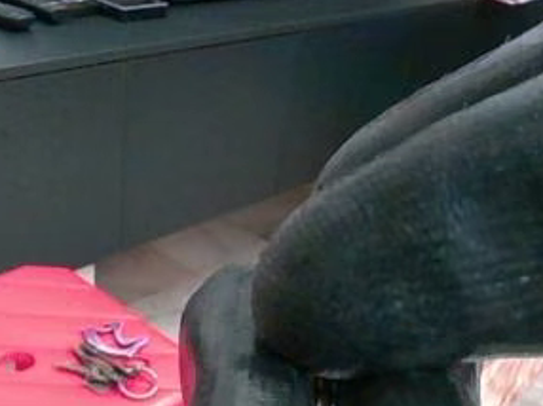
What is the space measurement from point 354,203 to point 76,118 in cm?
106.6

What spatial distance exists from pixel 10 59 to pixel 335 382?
1.02 m

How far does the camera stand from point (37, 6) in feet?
3.88

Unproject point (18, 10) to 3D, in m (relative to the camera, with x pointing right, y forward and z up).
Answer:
(-0.368, 1.147, 0.277)

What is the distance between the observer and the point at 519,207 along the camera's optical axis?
0.06 metres

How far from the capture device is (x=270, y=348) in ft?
0.24

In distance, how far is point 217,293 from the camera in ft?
0.29

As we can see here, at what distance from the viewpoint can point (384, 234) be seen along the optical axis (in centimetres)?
6.4

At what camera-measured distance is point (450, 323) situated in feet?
0.21

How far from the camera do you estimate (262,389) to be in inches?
2.68

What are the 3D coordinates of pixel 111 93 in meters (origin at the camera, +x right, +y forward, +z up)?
(-0.229, 1.117, 0.153)

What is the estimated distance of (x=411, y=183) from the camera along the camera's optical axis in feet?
0.21

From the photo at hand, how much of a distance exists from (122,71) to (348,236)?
109.3cm

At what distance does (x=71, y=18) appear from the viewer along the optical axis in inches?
47.57

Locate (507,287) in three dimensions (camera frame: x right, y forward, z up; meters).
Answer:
(0.019, 0.062, -0.007)
